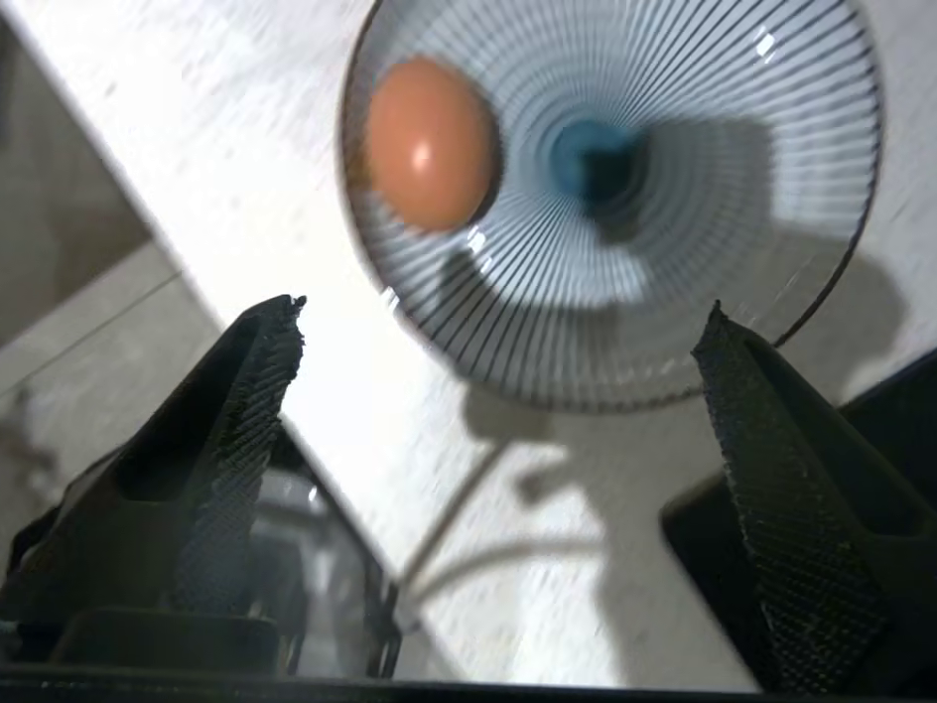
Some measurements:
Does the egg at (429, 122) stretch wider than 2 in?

Nope

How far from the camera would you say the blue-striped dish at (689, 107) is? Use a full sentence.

In camera coordinates, the blue-striped dish at (689, 107) has a depth of 9 in.

